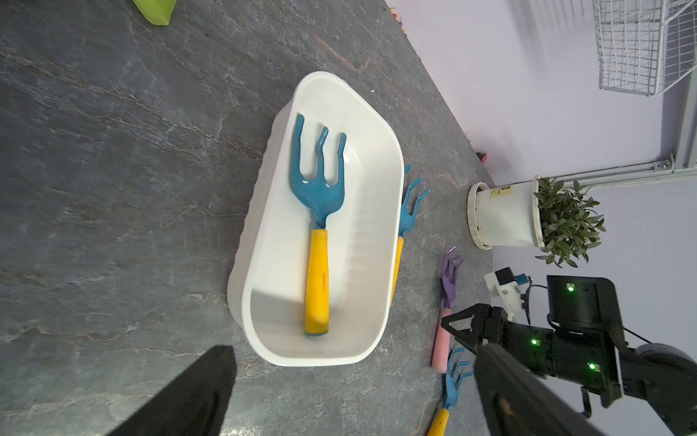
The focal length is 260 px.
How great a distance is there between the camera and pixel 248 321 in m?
0.174

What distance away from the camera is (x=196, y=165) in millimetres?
217

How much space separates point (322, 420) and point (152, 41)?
14.60 inches

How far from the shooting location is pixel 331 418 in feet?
0.964

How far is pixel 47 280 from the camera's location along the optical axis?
157 mm

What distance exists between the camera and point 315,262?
27.2 centimetres

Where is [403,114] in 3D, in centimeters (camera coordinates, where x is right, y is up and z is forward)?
(9.8, 17.1, 45.1)

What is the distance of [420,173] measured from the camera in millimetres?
478

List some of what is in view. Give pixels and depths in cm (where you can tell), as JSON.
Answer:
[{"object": "pink handle", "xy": [442, 342], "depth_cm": 45.1}, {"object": "yellow handle", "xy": [318, 281], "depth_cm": 26.7}, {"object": "storage box", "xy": [254, 225]}]

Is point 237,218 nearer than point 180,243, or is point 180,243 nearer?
point 180,243

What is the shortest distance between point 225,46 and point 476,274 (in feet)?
2.120

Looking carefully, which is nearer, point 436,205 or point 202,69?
point 202,69

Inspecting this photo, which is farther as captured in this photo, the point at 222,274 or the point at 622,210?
the point at 622,210

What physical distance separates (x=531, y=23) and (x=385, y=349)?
1.881ft

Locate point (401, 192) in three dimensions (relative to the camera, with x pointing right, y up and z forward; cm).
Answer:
(6.4, 2.9, 31.0)

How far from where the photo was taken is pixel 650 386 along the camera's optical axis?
0.251 metres

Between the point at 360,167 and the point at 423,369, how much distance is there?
33.0cm

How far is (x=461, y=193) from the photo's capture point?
1.998 ft
